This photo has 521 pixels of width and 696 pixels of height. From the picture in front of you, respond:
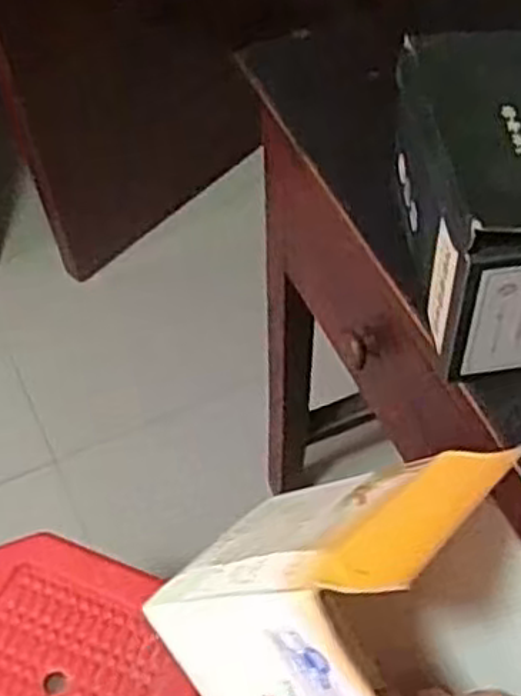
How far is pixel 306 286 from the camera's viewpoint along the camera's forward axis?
3.003 ft

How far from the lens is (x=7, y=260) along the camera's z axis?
6.265ft

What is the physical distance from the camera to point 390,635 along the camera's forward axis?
0.414m

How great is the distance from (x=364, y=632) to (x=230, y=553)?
0.107 meters

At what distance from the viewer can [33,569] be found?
986 millimetres

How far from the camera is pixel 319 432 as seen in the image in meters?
1.309

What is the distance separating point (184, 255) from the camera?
191.0 centimetres

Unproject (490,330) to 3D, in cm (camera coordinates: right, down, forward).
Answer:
(14.6, -1.0, 55.6)

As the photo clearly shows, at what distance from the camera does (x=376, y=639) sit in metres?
0.420

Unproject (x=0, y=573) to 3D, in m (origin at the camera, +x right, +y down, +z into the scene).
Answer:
(-0.275, 0.246, 0.987)

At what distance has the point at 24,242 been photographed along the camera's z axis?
74.40 inches

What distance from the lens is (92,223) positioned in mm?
1864

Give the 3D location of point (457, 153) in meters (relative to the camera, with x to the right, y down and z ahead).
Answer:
(0.116, -0.111, 0.526)
